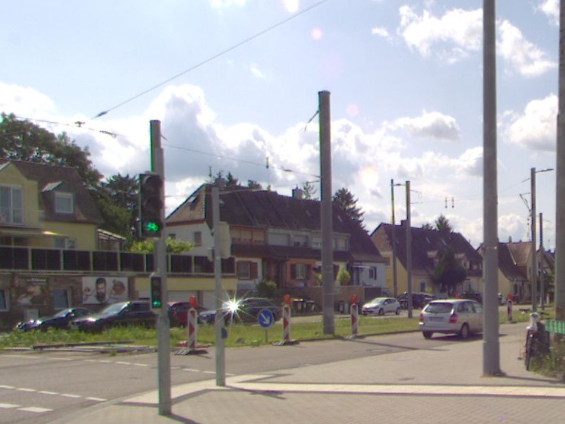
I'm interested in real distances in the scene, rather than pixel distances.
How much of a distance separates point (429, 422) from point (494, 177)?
236 inches

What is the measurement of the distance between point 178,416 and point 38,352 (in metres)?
15.1

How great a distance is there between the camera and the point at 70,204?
5239 cm

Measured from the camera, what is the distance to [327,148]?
27.8m

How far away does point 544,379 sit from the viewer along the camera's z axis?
11767 millimetres

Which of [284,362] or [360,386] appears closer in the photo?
[360,386]

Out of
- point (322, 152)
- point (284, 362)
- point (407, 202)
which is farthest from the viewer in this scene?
point (407, 202)

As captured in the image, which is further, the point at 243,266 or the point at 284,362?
the point at 243,266

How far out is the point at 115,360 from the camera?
19.4 meters

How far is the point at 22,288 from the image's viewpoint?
1715 inches

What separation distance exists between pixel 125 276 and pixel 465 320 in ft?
89.3

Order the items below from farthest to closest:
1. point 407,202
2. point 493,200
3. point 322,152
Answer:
point 407,202
point 322,152
point 493,200

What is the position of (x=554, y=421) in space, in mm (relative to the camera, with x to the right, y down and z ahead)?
(3009, 2236, 7788)

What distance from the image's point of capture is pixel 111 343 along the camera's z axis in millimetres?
26775

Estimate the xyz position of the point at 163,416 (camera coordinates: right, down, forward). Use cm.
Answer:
(-154, 260, 1014)

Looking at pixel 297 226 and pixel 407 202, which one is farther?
pixel 297 226

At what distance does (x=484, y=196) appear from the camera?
13082mm

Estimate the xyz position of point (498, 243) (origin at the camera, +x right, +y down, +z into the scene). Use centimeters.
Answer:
(388, 52, 1308)

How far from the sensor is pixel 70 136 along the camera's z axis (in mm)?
70446

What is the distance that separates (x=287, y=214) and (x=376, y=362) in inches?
2155

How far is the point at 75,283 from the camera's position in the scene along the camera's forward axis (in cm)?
4589

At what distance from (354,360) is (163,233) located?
933 centimetres

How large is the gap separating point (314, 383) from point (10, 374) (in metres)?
7.07
